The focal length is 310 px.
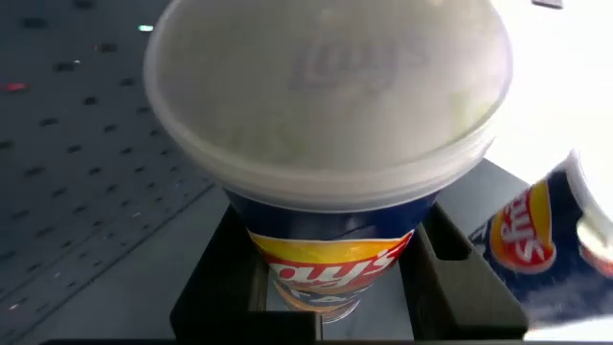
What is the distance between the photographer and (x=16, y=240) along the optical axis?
8.95 inches

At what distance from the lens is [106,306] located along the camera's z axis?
0.288 m

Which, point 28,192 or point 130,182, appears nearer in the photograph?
point 28,192

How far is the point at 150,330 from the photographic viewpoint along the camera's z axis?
10.84 inches

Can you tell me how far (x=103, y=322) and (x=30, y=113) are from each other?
19.1 centimetres

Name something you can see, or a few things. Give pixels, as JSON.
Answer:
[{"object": "chips can", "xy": [325, 115]}]

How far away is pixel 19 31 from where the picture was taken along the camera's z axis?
0.166 metres

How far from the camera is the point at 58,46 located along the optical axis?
0.182 metres

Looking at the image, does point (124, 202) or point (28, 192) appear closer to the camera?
point (28, 192)

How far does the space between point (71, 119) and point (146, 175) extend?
84mm

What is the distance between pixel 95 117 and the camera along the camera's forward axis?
0.220m

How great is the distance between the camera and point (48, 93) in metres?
0.191

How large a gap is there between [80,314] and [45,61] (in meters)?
0.223

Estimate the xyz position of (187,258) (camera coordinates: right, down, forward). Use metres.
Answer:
(-0.119, 0.079, 0.314)

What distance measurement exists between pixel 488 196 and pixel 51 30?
0.406 metres

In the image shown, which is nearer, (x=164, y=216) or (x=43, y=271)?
(x=43, y=271)

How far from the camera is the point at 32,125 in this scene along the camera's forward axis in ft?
0.637

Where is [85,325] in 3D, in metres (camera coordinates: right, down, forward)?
(-0.196, 0.129, 0.279)
